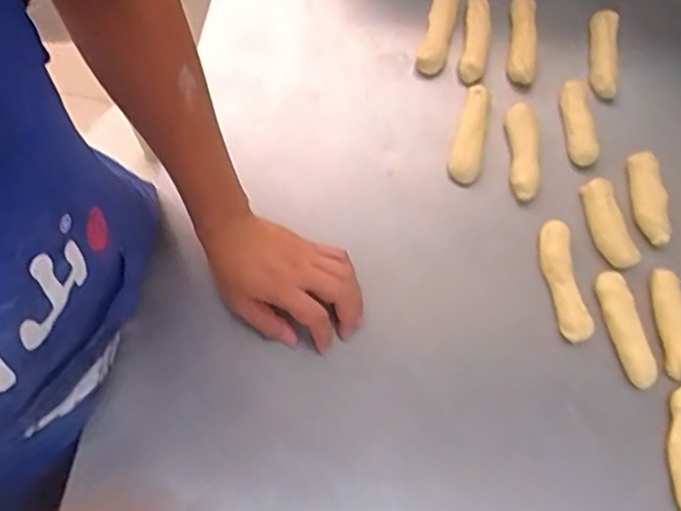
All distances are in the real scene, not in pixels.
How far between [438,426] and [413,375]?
5.2 centimetres

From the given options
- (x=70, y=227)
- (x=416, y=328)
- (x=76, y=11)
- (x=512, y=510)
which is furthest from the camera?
(x=416, y=328)

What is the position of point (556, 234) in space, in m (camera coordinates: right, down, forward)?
(0.219, -0.021, 0.655)

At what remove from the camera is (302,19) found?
29.73 inches

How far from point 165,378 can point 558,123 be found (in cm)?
49.6

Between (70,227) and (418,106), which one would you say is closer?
(70,227)

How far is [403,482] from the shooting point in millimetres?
583

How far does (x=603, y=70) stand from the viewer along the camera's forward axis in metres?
0.72

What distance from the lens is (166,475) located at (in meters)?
0.58

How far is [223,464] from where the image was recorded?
588 mm

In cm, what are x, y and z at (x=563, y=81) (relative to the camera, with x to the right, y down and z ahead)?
(24.9, -19.4, 72.1)

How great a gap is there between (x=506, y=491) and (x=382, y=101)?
417 mm

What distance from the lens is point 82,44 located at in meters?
0.51

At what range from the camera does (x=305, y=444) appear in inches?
23.35

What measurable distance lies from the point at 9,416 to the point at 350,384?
294 mm

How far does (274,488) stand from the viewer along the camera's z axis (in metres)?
0.58

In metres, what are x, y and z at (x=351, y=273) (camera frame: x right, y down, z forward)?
(0.010, 0.017, 0.608)

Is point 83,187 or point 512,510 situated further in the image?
point 512,510

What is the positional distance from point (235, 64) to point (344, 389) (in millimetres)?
390

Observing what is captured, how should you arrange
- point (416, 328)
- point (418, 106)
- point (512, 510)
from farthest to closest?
point (418, 106)
point (416, 328)
point (512, 510)

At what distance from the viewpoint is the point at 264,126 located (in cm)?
72.8

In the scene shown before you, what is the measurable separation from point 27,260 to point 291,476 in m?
0.32

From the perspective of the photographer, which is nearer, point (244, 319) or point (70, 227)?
point (70, 227)
